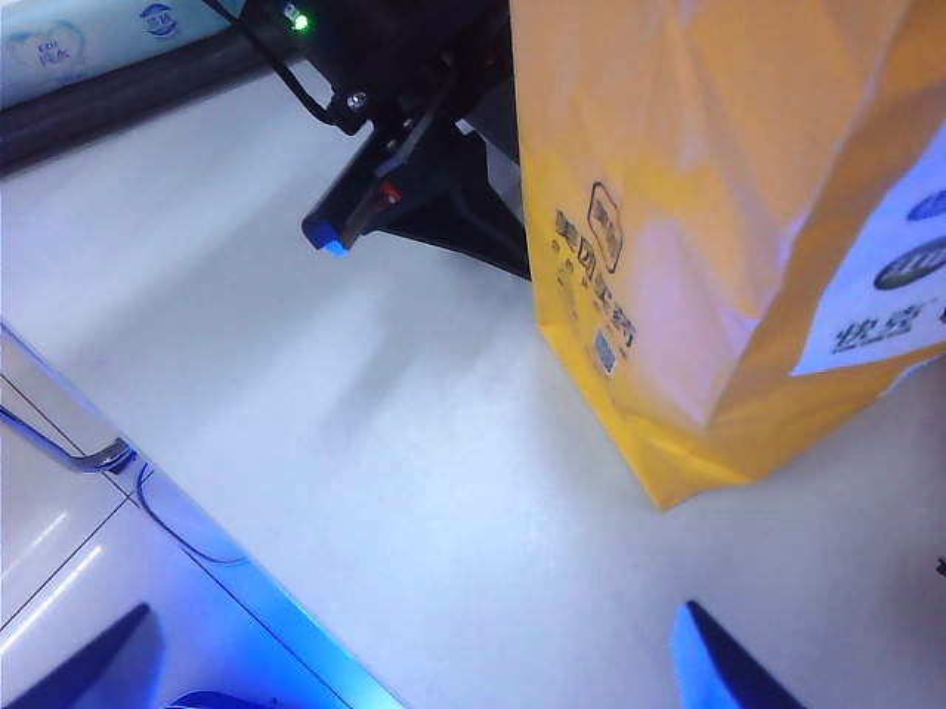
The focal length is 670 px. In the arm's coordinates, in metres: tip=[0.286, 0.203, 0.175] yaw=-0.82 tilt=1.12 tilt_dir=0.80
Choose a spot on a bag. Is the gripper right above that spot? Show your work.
Bag: at (733, 158)
Going straight down, the gripper lands: below the image
Error right in the image: about 0.051 m
Error up in the image: about 0.066 m
Image right, in the arm's axes = (cos(yaw), sin(yaw)) = (cos(-0.82), sin(-0.82)) = (0.682, -0.731)
Image up, in the arm's axes = (-sin(yaw), cos(yaw)) = (0.731, 0.682)
Move = error right * image right + error up * image up = 0.051 * (0.682, -0.731) + 0.066 * (0.731, 0.682) = (0.083, 0.008) m
Target = tip + move = (0.286, 0.203) + (0.083, 0.008) = (0.369, 0.211) m
Distance to move = sqrt(0.083^2 + 0.008^2) = 0.083 m
Lined up (within 0.02 m)? 0.083 >= 0.02, so no
